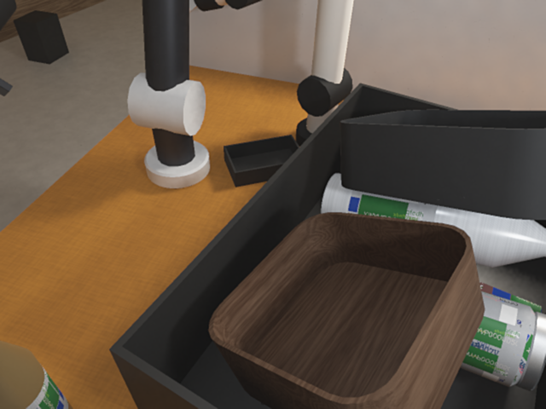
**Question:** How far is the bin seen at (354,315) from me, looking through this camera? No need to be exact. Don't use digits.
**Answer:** forty-five centimetres

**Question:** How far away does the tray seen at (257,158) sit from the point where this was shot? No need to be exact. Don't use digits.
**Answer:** eighty-six centimetres

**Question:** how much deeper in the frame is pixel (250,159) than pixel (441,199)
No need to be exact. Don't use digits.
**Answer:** thirty-nine centimetres

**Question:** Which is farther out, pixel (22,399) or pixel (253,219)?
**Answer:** pixel (253,219)

